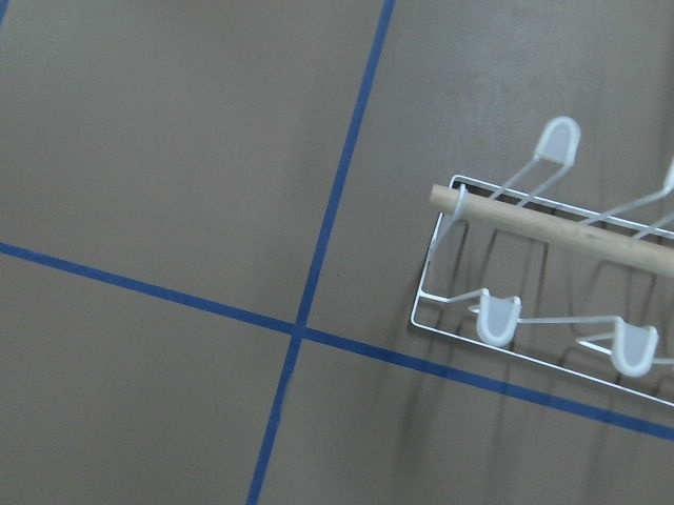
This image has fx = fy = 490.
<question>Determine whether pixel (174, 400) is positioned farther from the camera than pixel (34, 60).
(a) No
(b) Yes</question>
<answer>a</answer>
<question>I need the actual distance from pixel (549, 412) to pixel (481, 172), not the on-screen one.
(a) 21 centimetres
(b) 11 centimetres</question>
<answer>a</answer>
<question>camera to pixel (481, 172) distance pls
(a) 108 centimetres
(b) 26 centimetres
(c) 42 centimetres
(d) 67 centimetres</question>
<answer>c</answer>
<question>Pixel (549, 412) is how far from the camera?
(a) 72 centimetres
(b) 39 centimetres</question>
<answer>b</answer>
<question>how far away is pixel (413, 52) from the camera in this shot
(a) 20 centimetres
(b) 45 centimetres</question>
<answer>b</answer>
